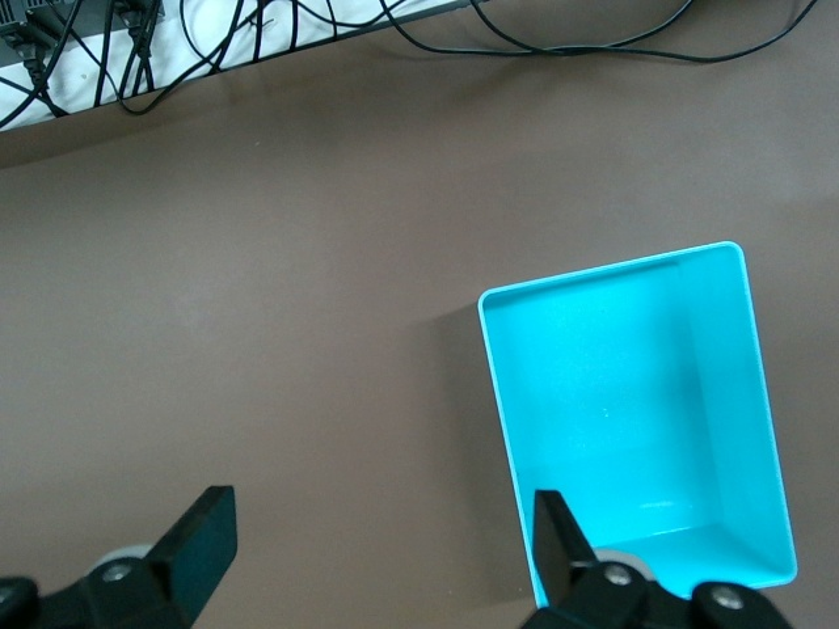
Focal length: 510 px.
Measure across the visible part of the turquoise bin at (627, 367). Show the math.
True size ≈ 25.3 cm
Edge pixels: (508, 455), (769, 410)
Apparent size = √((769 − 508)² + (455 − 410)²) = 265 px
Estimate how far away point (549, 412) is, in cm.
56.0
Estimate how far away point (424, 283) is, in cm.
56.4
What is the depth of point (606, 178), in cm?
55.3
